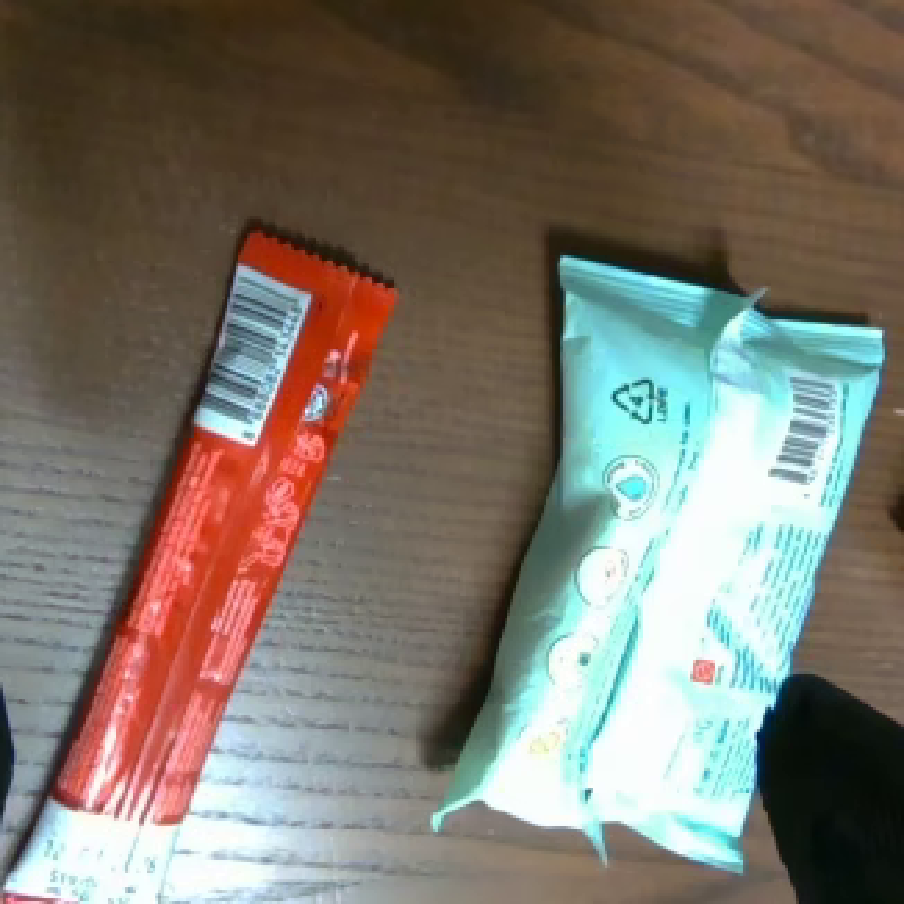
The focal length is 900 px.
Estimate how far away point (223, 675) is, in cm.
19.1
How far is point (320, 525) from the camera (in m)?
0.196
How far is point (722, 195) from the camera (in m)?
0.205
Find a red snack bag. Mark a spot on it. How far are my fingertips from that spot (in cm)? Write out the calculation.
Where the fingertips would meet: at (369, 725), depth ≈ 9.5 cm
Red snack bag: at (306, 311), depth ≈ 18.2 cm
Ahead = object depth − fingertip depth = 18.2 − 9.5 = 8.7 cm
Right of the fingertips ≈ -1.3 cm
Down from the fingertips ≈ -5.3 cm
Total distance = √(ahead² + right² + down²) = √(8.7² + (-1.3)² + (-5.3)²) = 10.3 cm
